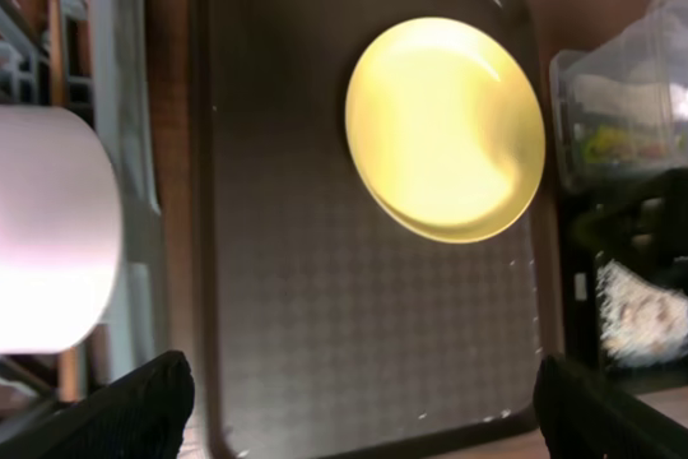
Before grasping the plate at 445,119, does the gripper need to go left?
no
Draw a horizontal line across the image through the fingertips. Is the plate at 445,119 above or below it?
above
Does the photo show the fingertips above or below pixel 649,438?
above
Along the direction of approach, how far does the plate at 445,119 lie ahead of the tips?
11.3 in
